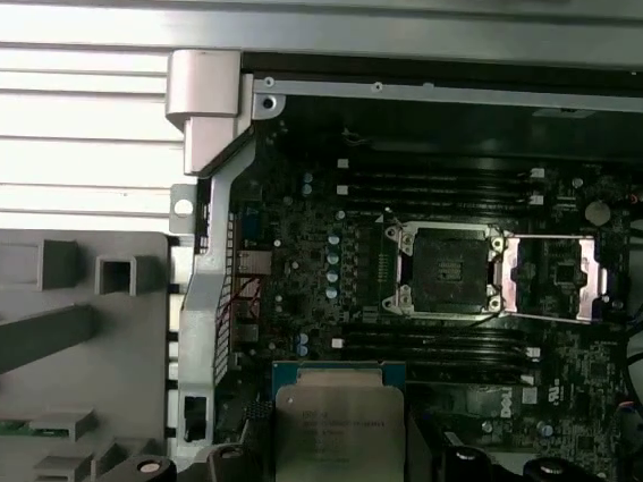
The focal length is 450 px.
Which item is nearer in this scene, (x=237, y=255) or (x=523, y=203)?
(x=237, y=255)

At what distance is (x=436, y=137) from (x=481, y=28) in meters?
0.145

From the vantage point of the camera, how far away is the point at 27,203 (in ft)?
1.213

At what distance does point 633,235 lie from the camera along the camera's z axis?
1.222ft

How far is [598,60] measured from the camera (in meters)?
0.381

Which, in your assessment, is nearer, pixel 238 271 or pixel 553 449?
pixel 238 271

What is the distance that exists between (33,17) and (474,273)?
1.385 ft

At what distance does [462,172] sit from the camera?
354 millimetres

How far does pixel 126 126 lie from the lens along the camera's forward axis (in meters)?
0.372

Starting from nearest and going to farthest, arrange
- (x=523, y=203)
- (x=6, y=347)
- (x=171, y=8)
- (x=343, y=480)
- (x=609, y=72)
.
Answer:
(x=343, y=480)
(x=609, y=72)
(x=6, y=347)
(x=523, y=203)
(x=171, y=8)

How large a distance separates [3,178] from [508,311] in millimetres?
424

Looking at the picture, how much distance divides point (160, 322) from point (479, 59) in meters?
0.345

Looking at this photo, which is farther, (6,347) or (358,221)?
(358,221)

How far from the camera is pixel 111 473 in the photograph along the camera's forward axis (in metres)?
0.098

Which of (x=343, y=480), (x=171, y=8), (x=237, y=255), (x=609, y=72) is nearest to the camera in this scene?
(x=343, y=480)

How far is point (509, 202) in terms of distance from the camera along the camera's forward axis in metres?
0.353

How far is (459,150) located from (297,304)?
0.558 feet

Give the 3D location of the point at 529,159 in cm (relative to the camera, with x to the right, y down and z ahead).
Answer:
(16.3, -6.4, 35.5)

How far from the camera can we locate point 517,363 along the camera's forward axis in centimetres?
35.0

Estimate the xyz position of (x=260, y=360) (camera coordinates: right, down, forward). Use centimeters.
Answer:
(-4.7, 9.2, 34.7)

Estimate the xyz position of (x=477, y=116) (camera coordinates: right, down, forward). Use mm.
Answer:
(80, -64, 232)

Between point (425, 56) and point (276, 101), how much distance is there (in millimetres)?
223

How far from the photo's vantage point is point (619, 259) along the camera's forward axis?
358 mm
